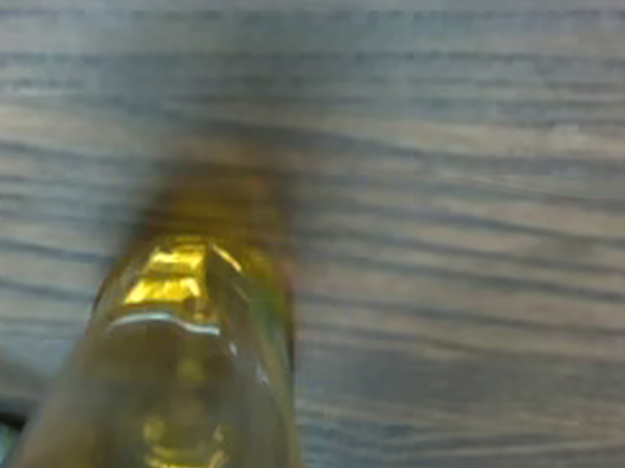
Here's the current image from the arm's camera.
1. Give me the depth of the surface at (88, 99).
(A) 18.2 cm
(B) 8.4 cm
(A)
2. Give me the depth of the surface at (3, 109).
(A) 87.1 cm
(B) 39.7 cm
(C) 8.2 cm
(D) 18.1 cm
(D)
3. Give me the depth of the surface at (37, 340).
(A) 28.7 cm
(B) 19.1 cm
(B)
